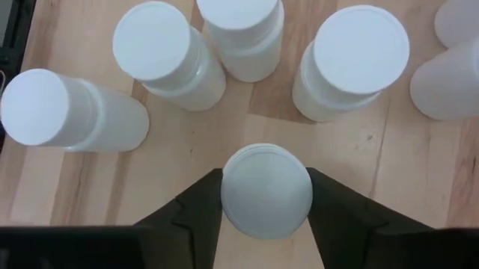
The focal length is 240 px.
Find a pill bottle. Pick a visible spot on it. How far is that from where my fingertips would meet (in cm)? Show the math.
Where the fingertips would meet: at (264, 177), depth ~ 10.9 cm
Pill bottle: at (267, 190), depth ~ 9.2 cm
Ahead = object depth - fingertip depth = 9.2 - 10.9 = -1.7 cm
Right of the fingertips ~ 0.0 cm
Down from the fingertips ~ 0.2 cm
Total distance = sqrt(ahead**2 + right**2 + down**2) = sqrt((-1.7)**2 + 0.0**2 + 0.2**2) = 1.7 cm
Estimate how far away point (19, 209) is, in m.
0.184
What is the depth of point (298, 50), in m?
0.166
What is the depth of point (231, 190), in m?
0.094
